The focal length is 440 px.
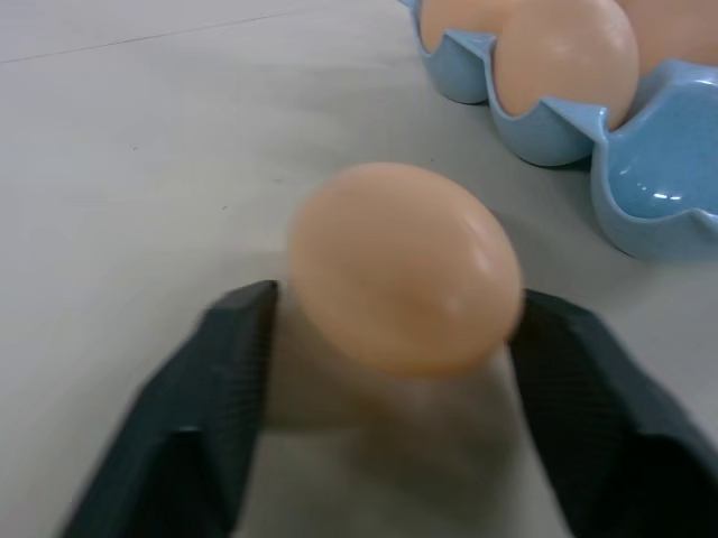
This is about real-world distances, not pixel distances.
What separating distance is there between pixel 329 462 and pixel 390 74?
16.0 cm

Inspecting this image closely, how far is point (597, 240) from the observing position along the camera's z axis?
123 millimetres

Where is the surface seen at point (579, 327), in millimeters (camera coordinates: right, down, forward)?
(38, 10, 74)

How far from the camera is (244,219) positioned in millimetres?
118

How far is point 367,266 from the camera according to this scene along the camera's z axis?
79mm

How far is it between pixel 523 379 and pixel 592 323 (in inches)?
0.74

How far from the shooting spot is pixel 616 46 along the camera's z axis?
115mm

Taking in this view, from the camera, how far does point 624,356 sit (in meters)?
0.069

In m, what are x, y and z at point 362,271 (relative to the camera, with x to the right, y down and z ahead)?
(0.001, 0.000, 0.079)

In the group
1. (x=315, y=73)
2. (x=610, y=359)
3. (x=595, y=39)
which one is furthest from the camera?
(x=315, y=73)

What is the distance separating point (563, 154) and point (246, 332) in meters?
0.108

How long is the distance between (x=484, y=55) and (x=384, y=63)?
7.2 centimetres

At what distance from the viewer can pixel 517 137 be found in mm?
137

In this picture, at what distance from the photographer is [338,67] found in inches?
7.37

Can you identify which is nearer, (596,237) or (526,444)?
(526,444)

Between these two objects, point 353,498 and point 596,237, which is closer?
point 353,498

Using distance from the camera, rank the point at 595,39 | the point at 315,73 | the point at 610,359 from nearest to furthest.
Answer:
the point at 610,359
the point at 595,39
the point at 315,73

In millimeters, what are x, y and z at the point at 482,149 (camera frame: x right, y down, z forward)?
(43, -42, 151)

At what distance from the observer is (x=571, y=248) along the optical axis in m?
0.120

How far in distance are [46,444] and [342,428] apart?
2.06 inches

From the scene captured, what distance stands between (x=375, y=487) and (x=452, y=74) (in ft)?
0.447

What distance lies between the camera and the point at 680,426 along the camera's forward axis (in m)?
0.061

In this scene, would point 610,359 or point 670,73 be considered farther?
point 670,73
